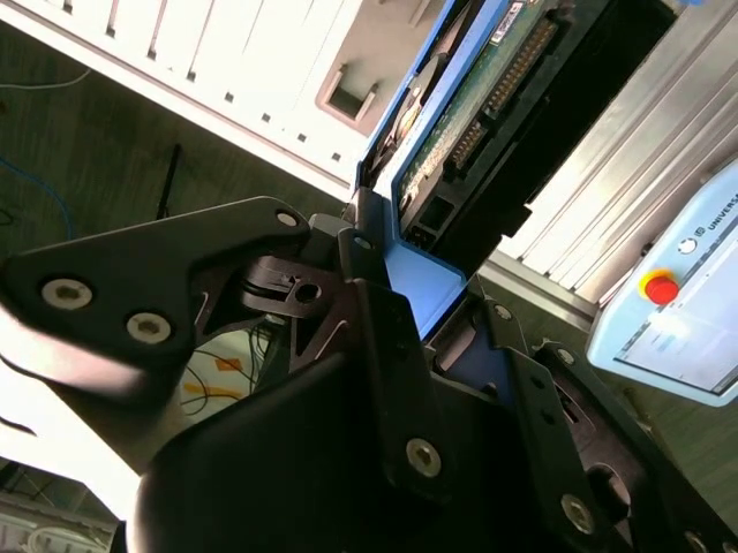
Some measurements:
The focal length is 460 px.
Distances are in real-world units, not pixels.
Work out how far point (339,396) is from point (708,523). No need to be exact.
Around 77 mm

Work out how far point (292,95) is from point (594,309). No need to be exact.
Around 425 mm

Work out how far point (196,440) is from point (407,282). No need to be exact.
Around 83 mm

